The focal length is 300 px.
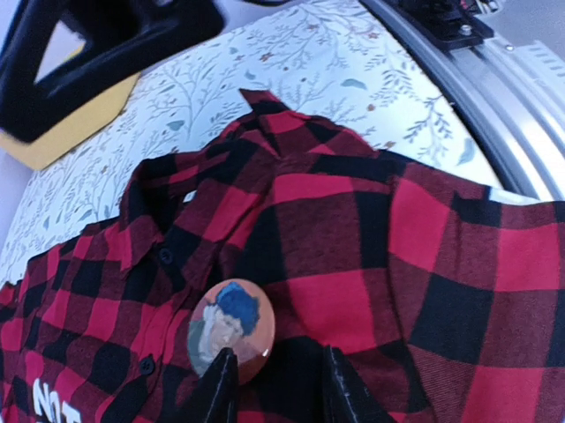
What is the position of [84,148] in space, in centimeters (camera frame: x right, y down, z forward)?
(-32.0, -9.6, 41.6)

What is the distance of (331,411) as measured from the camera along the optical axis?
0.08 meters

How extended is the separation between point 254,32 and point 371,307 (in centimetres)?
40.8

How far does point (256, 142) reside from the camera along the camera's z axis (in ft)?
0.66

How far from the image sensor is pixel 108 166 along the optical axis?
344mm

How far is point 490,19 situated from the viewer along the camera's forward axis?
0.23m

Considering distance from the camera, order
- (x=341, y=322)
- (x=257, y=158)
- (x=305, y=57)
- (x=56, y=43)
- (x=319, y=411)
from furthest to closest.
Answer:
(x=56, y=43), (x=305, y=57), (x=257, y=158), (x=341, y=322), (x=319, y=411)

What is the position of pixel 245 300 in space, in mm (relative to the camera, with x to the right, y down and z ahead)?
(-12, 33, 104)

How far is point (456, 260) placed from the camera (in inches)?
5.12

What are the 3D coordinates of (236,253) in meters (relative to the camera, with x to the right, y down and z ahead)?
(-0.024, 0.025, 0.164)

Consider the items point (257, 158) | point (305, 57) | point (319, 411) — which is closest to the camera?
point (319, 411)

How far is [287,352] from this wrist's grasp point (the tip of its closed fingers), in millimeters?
11

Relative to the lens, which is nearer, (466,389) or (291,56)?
(466,389)

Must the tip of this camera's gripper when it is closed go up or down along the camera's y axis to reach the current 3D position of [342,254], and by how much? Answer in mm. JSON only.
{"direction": "up", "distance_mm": 31}

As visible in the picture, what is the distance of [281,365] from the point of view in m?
0.10

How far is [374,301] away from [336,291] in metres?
0.02

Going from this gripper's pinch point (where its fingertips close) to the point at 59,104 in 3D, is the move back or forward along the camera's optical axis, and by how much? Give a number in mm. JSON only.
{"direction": "back", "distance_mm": 28}

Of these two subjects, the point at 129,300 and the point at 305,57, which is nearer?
the point at 129,300

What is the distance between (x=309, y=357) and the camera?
0.334 feet

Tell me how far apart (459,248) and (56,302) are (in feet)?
1.11

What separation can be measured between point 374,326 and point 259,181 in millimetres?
105

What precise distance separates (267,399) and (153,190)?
205mm

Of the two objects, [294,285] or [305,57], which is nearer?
[294,285]

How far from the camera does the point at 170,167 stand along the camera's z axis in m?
0.25

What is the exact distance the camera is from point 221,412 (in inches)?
2.59

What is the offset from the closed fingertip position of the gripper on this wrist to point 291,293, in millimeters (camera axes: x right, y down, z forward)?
(5, -16, 28)

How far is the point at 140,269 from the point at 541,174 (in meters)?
0.30
